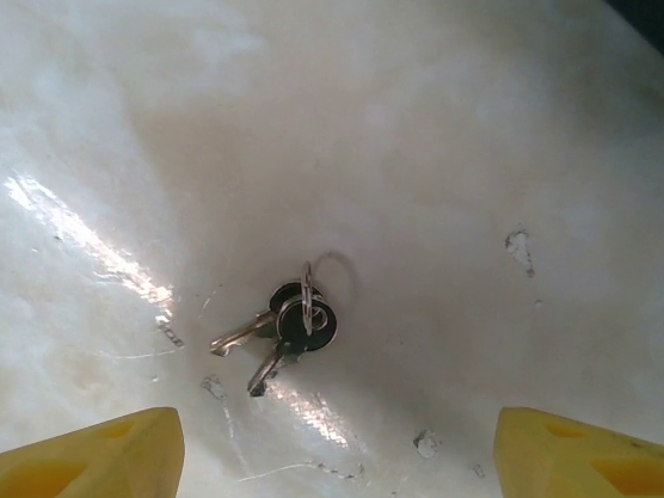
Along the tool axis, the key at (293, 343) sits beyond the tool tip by 0.9 inches.
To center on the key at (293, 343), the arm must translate left.
